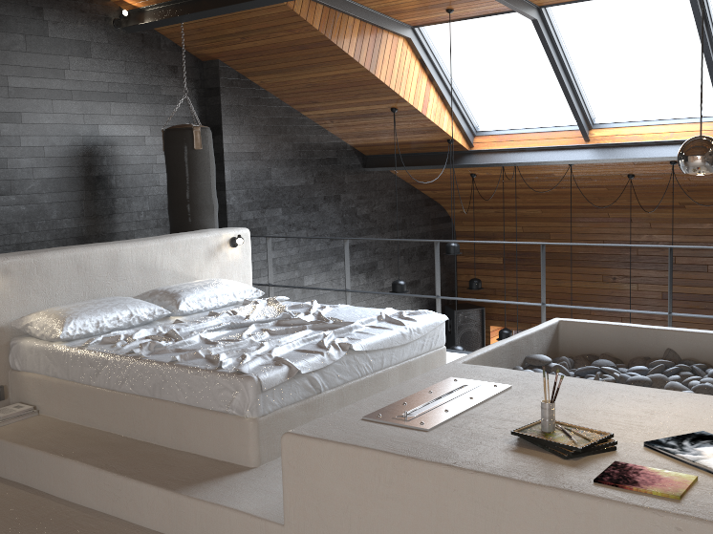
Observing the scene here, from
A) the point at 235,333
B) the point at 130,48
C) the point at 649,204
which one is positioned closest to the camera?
the point at 235,333

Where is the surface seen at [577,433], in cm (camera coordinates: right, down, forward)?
(76, 57, 296)

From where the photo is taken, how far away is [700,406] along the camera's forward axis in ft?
11.1

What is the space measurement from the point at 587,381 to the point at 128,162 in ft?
16.6

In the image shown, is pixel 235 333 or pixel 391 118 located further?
pixel 391 118

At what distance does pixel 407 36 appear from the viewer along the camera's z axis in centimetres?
825

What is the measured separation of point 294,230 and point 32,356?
4.64m

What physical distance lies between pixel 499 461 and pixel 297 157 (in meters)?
6.74

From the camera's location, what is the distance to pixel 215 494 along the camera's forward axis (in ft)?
11.7

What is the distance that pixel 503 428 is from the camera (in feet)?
10.4

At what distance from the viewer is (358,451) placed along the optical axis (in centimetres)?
299

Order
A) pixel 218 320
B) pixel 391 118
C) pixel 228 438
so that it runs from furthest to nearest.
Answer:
pixel 391 118 > pixel 218 320 > pixel 228 438

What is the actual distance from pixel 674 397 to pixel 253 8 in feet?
14.9

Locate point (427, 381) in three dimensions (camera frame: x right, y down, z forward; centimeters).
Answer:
(32, 52, 386)

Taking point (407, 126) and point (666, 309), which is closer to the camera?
point (407, 126)

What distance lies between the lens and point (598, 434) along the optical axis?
296 cm

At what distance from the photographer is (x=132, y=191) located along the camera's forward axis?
24.9ft

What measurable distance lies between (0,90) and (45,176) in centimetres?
76

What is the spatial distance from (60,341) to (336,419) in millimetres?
2195

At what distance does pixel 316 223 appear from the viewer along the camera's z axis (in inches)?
375

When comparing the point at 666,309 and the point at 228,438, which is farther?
the point at 666,309

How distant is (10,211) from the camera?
6.54 m

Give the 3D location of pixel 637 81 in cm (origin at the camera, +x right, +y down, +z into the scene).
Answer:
(262, -174, 810)
